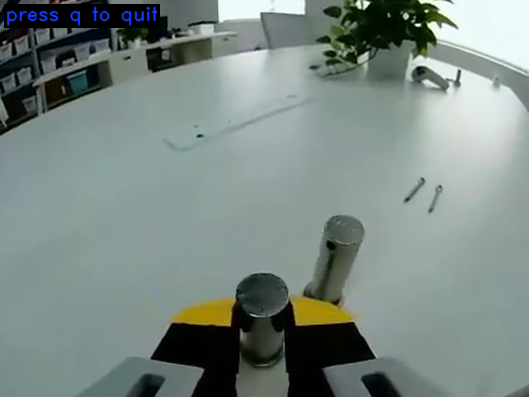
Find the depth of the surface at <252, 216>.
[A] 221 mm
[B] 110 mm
A

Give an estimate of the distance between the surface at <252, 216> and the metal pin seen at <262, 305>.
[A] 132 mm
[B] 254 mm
A

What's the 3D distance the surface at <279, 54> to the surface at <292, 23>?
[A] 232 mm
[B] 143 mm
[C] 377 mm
C

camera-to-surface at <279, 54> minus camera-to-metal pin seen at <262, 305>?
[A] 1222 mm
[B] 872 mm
B

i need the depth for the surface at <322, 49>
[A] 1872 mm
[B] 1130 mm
B

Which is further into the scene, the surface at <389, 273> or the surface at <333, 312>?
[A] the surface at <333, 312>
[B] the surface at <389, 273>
B

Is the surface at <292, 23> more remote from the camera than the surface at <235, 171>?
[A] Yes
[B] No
A

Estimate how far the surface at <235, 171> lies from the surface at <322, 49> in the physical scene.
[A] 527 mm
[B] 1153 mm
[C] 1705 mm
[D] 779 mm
B

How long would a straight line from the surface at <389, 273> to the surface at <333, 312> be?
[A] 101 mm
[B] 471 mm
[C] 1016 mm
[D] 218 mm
A

